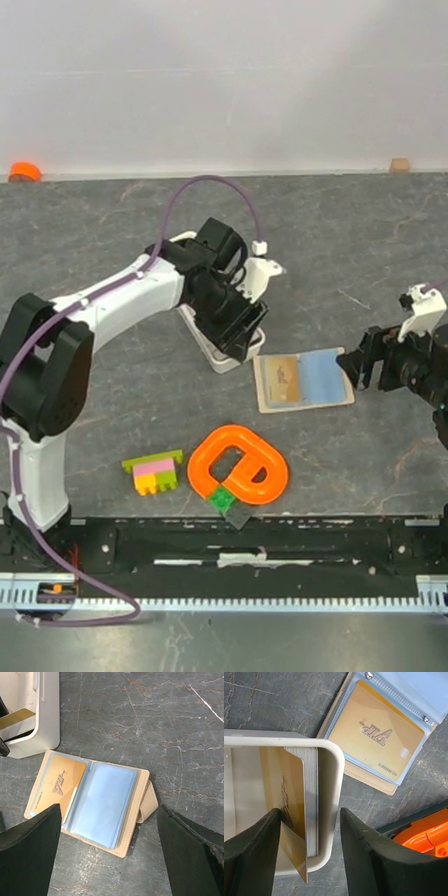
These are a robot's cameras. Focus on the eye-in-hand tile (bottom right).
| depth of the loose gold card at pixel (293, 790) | 12.5cm. |
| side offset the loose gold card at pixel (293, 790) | Left by 1.0cm. |
